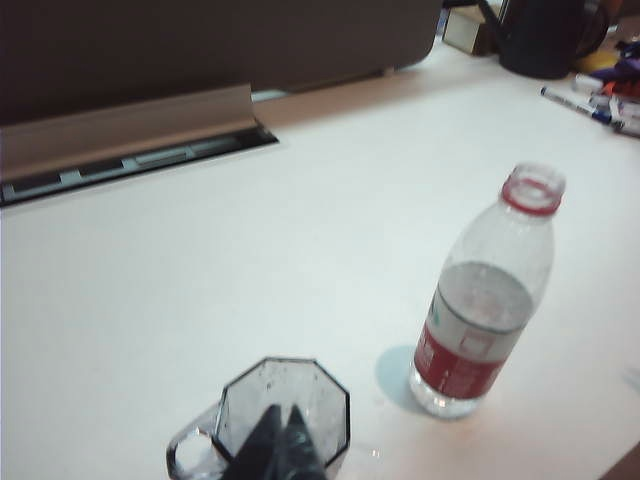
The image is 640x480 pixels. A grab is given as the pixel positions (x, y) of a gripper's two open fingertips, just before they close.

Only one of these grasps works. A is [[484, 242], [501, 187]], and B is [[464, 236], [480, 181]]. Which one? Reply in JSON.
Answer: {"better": "A", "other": "slips"}

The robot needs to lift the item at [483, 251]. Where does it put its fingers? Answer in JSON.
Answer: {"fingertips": [[454, 202], [587, 251]]}

